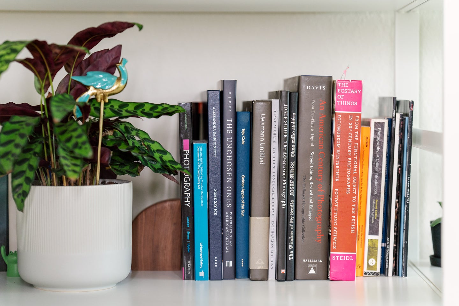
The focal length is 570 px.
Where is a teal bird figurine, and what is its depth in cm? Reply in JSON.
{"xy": [102, 94], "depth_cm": 85.1}
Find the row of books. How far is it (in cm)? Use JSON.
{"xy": [280, 184], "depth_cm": 91.4}
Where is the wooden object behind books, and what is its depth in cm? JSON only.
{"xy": [158, 238], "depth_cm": 98.4}
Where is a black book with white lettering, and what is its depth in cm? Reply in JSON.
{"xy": [228, 176], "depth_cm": 91.4}
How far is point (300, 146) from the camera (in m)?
0.919
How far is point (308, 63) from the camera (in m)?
1.058
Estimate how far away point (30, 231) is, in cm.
84.4
